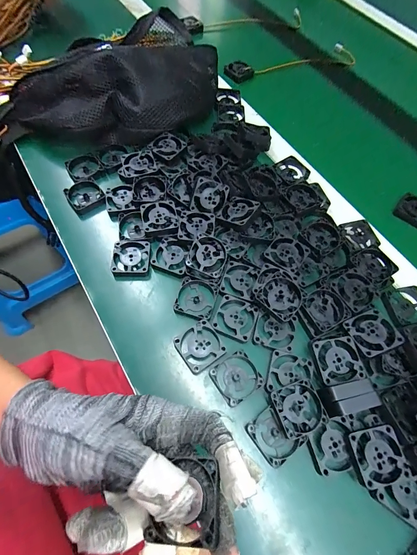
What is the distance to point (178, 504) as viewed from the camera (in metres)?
0.149

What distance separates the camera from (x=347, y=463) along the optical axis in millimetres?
245

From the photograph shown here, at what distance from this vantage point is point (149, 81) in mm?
372

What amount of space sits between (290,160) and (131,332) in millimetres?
314

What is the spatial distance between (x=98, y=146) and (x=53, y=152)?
62 millimetres

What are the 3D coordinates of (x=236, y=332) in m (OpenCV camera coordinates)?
(0.028, 0.055, 0.289)

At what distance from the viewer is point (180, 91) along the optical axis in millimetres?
398

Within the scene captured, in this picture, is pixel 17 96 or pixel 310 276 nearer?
pixel 310 276

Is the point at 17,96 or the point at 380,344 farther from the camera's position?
the point at 17,96

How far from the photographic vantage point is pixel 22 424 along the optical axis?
0.566ft

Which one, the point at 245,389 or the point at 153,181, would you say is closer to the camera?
the point at 245,389

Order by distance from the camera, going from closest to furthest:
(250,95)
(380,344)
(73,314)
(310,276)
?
(380,344), (310,276), (250,95), (73,314)

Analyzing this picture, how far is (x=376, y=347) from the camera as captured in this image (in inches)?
10.56

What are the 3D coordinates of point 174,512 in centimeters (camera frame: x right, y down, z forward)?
(-1.8, 12.1, 14.8)

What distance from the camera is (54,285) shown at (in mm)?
939

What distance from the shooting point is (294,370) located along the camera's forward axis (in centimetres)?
27.5

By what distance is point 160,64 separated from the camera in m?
0.375

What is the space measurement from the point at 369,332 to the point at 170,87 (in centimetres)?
38.4

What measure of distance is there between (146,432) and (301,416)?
0.145 metres

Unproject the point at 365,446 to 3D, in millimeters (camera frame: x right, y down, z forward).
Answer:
(131, 141, 242)

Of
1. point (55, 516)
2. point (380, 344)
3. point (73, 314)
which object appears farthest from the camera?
point (73, 314)

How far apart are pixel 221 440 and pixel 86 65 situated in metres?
0.440

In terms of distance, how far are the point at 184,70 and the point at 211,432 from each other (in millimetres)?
439
